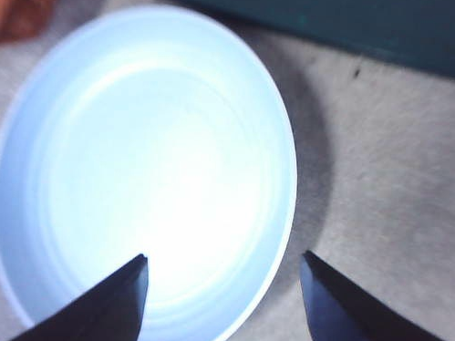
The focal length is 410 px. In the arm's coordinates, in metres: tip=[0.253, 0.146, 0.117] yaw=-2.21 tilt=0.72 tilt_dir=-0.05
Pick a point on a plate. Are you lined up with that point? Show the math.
Plate: pixel (144, 187)
Where the gripper would land if lowered straight down: (306, 262)
Offset right in the image ≈ -0.097 m
Offset up in the image ≈ 0.043 m
Image right, in the arm's axes = (cos(yaw), sin(yaw)) = (cos(-2.21), sin(-2.21)) = (-0.597, -0.803)
Image up, in the arm's axes = (-sin(yaw), cos(yaw)) = (0.803, -0.597)
Move = offset right × image right + offset up × image up = -0.097 × (-0.597, -0.803) + 0.043 × (0.803, -0.597) = (0.092, 0.052) m
New position = tip + move = (0.253, 0.146) + (0.092, 0.052) = (0.345, 0.198) m
Distance to move = √(0.092² + 0.052²) = 0.106 m
Lined up (within 0.02 m)? 0.106 ≥ 0.02, so no
